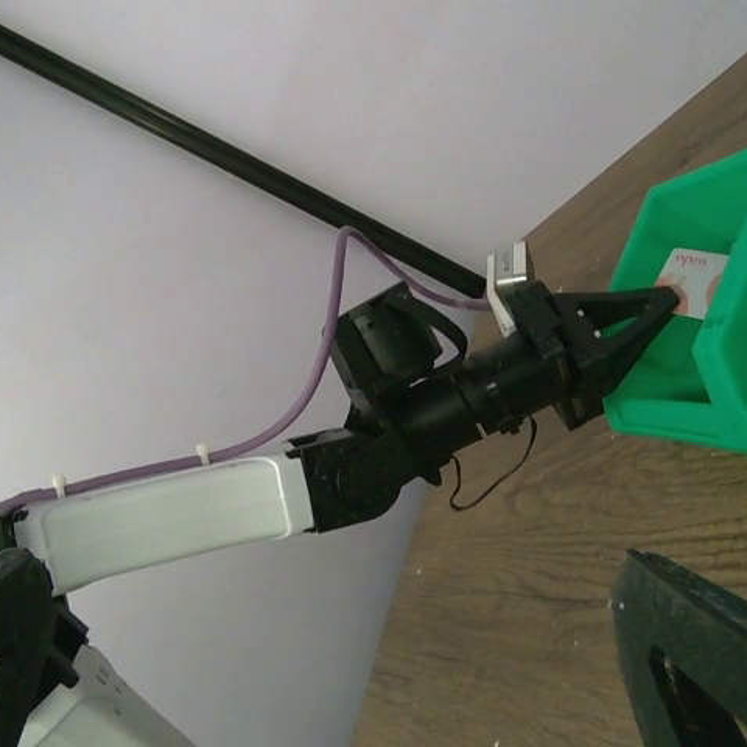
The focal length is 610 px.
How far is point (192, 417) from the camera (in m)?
0.815
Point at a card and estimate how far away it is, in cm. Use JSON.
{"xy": [693, 273], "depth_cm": 40.5}
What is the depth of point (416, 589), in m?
0.707
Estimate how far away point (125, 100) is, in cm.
89.2
